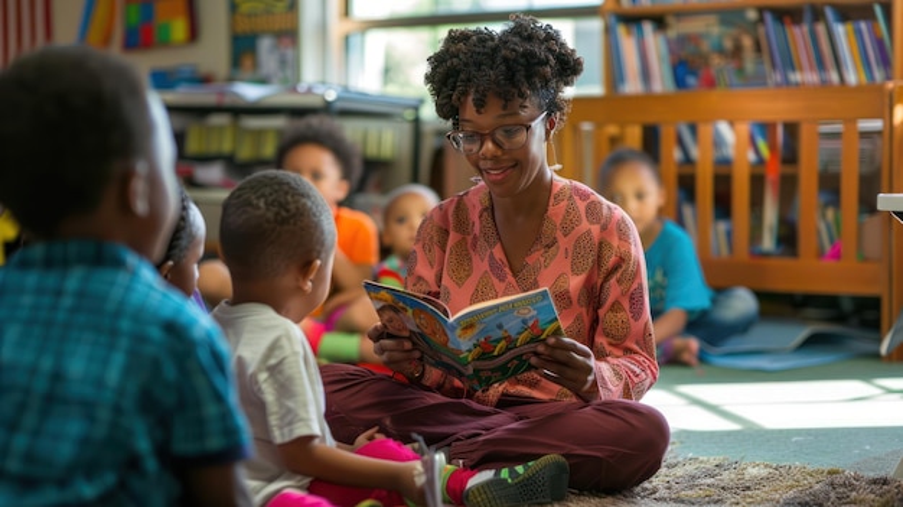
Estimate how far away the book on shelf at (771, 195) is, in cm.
387.7
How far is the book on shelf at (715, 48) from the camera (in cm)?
401.2
